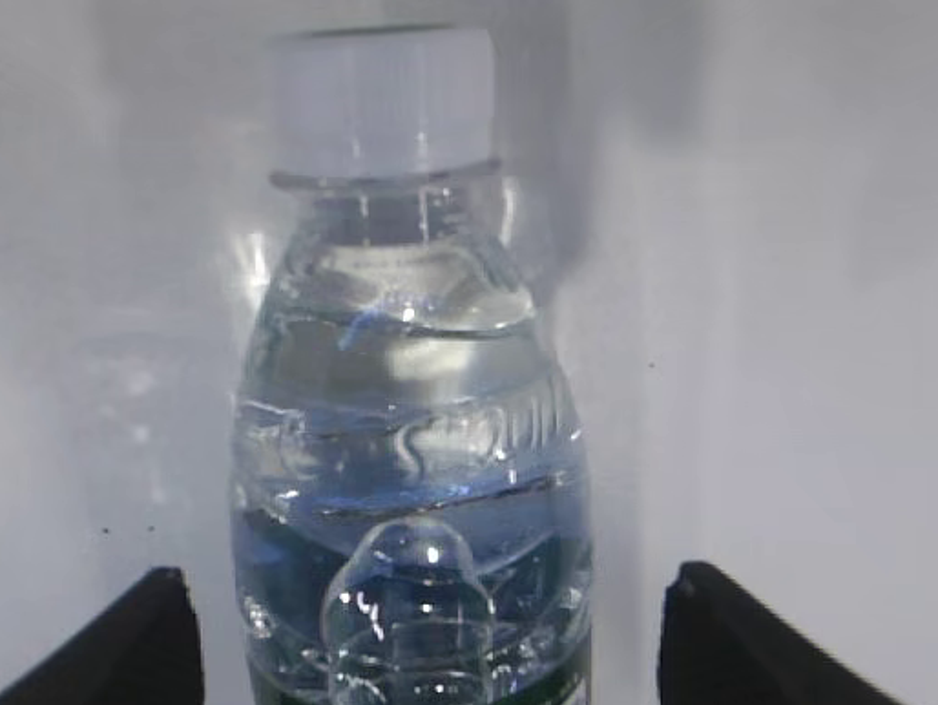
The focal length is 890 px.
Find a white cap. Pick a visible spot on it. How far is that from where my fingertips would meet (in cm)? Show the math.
Where the fingertips would meet: at (424, 591), depth ≈ 12.1 cm
White cap: at (395, 101), depth ≈ 15.6 cm
Forward = object depth − fingertip depth = 15.6 − 12.1 = 3.5 cm
Right of the fingertips ≈ -0.5 cm
Down from the fingertips ≈ -7.8 cm
Distance = √(forward² + right² + down²) = √(3.5² + (-0.5)² + (-7.8)²) = 8.6 cm
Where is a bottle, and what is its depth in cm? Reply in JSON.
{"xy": [411, 501], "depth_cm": 12.9}
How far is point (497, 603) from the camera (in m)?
0.133
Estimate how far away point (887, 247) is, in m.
0.168
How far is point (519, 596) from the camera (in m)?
0.134
